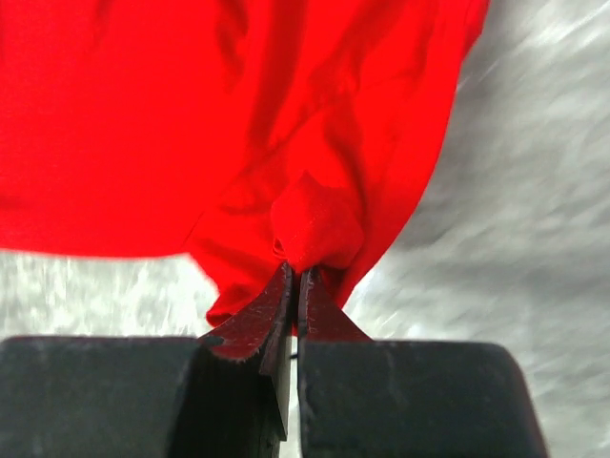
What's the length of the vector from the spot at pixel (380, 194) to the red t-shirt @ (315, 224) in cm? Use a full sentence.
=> A straight line from the spot at pixel (380, 194) to the red t-shirt @ (315, 224) would be 8 centimeters long.
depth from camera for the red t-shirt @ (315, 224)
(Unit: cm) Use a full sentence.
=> The camera is separated from the red t-shirt @ (315, 224) by 13 centimeters.
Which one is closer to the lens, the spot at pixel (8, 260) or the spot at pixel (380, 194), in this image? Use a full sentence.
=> Of the spot at pixel (8, 260) and the spot at pixel (380, 194), the camera is closer to the spot at pixel (380, 194).
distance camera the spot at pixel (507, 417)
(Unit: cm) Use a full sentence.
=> The camera sees the spot at pixel (507, 417) at a depth of 3 centimeters.
